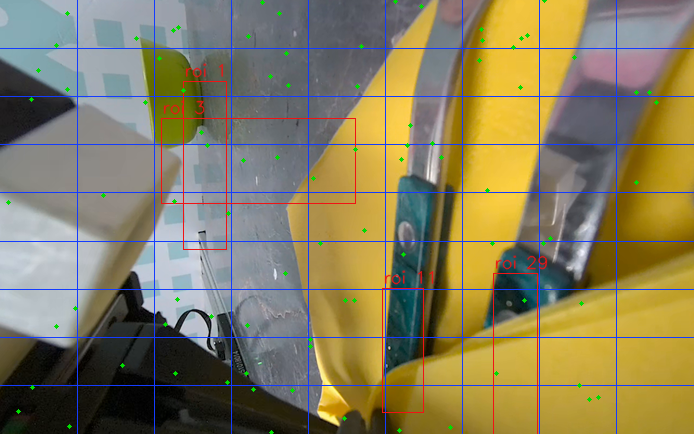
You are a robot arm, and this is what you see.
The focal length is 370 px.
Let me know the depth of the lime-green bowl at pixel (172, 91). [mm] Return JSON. {"result_mm": 396}
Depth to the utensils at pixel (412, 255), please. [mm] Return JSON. {"result_mm": 84}
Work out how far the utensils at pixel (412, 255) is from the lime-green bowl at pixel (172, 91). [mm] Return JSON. {"result_mm": 391}
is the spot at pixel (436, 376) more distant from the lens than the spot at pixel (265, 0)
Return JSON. {"result": false}
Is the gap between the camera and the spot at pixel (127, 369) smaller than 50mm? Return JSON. {"result": false}
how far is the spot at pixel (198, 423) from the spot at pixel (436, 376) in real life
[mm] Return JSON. {"result_mm": 83}
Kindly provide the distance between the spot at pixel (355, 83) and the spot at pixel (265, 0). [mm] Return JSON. {"result_mm": 103}
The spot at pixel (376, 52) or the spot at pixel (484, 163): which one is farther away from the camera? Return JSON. {"result": "spot at pixel (376, 52)"}
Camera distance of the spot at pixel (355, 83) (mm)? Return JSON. {"result_mm": 120}
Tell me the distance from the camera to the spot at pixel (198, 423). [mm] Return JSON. {"result_mm": 115}
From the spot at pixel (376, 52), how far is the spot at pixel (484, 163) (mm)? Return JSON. {"result_mm": 53}
